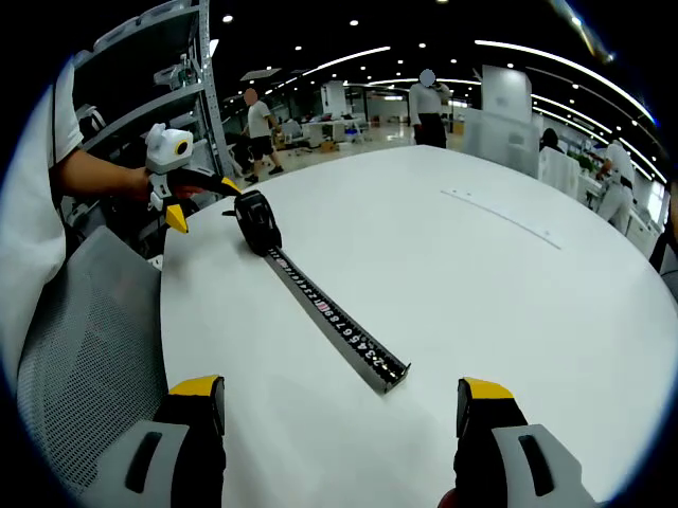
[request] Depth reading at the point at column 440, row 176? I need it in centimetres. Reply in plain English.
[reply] It's roughly 46.1 cm from the lens.
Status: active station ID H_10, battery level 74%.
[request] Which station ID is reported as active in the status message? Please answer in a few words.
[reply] Station ID H_10
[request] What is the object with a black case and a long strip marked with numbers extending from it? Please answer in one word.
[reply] Tape
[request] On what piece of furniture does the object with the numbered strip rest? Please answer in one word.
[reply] Table
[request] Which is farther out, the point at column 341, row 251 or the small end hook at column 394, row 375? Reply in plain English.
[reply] the point at column 341, row 251
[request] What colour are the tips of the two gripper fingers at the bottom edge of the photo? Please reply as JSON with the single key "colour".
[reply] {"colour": "yellow"}
